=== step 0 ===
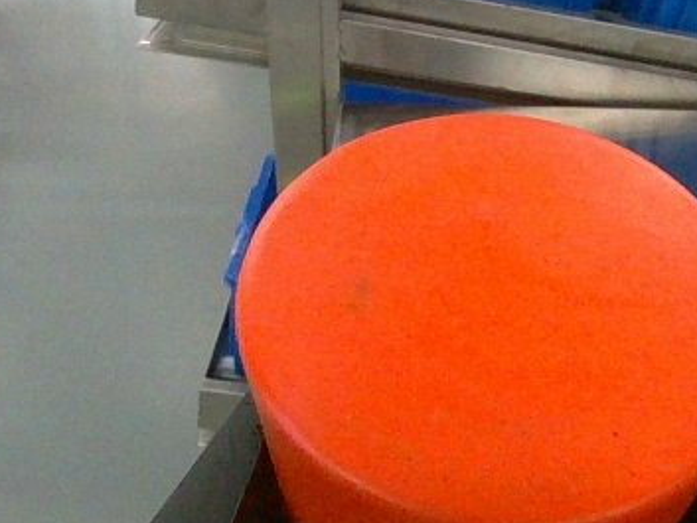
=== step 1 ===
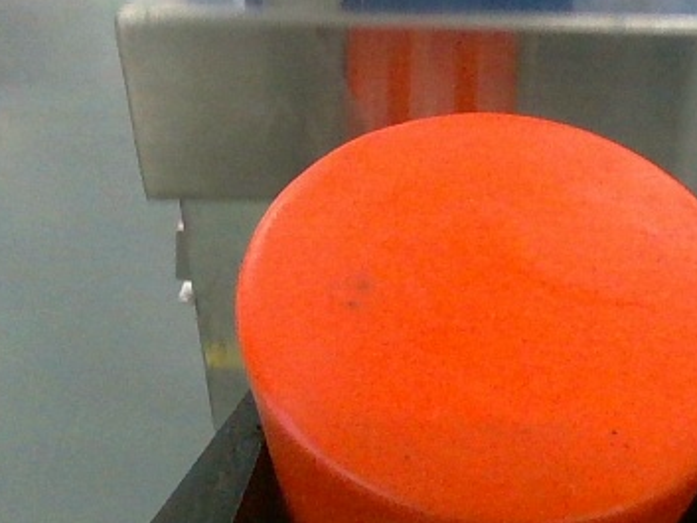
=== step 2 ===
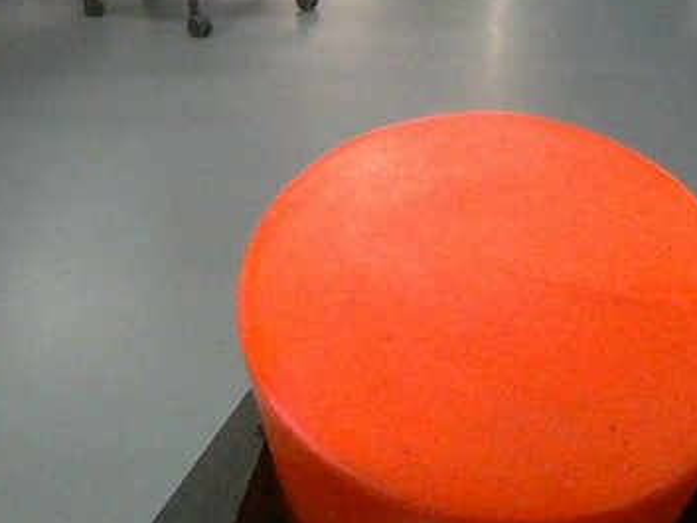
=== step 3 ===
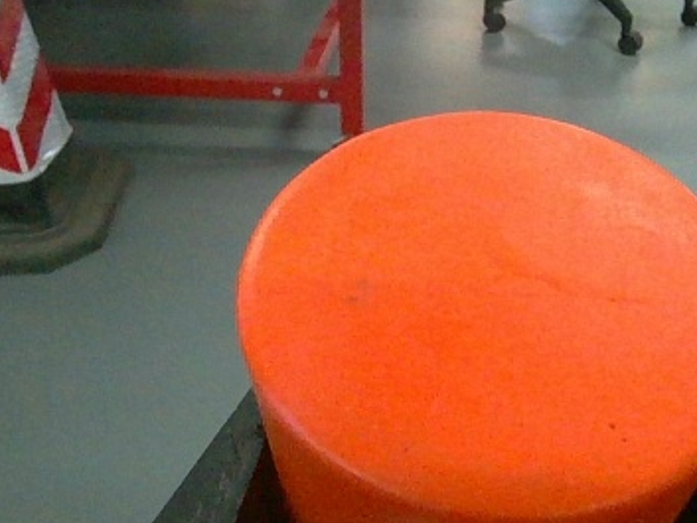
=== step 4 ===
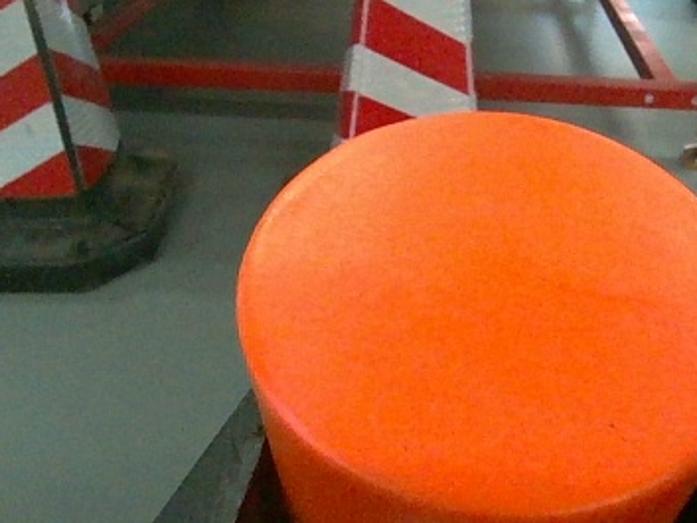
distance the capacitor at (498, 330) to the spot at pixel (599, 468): 13 mm
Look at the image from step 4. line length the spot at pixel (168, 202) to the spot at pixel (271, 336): 1213 mm
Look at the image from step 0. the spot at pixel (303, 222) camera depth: 74 mm
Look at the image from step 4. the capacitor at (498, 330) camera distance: 65 mm
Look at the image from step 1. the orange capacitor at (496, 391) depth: 66 mm
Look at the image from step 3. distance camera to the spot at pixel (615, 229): 70 mm
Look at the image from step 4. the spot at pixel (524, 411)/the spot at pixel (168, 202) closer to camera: the spot at pixel (524, 411)
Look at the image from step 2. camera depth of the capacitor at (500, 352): 64 mm
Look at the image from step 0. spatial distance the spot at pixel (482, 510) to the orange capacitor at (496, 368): 12 mm
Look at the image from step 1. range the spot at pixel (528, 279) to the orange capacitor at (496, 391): 11 mm
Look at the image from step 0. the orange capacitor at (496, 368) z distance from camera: 67 mm
